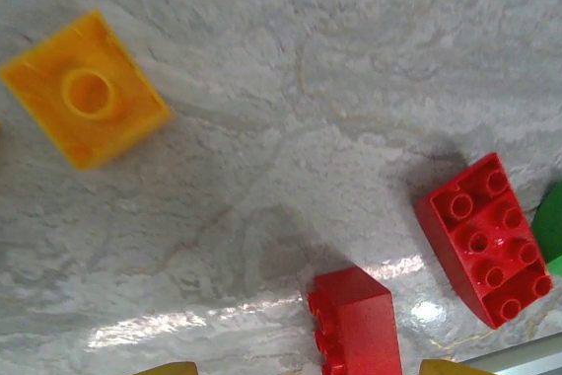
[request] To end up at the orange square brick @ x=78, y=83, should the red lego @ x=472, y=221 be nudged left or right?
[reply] Left
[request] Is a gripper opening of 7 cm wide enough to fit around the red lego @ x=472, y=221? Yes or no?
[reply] Yes
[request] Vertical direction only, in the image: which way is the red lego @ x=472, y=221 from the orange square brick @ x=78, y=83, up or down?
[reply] Down
